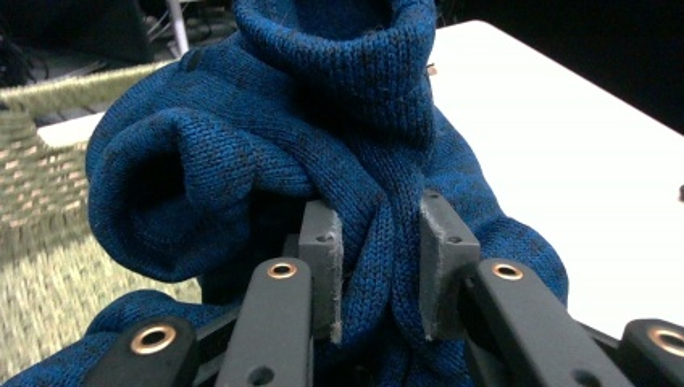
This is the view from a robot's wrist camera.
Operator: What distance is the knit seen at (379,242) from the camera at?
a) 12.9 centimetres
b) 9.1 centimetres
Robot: b)
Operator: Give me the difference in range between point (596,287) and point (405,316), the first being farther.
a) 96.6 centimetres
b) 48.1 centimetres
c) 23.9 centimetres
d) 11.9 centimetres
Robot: c)
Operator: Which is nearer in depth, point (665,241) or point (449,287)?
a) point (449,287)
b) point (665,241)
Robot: a)
